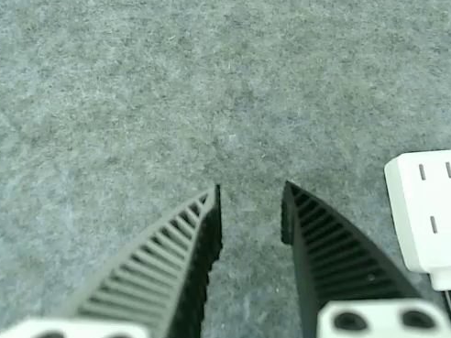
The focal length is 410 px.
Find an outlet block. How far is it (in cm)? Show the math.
Position in the image: (434, 212)
Opposite edges: (422, 151), (450, 290)
Apparent span = √((450 − 422)² + (290 − 151)²) = 142 px
Actual span ≈ 5.7 cm
Distance = focal length × actual span / apparent span = 410 × 5.7 / 142 = 16.5 cm
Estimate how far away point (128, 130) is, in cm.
19.9
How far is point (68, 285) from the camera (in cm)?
16.7
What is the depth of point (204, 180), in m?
0.190
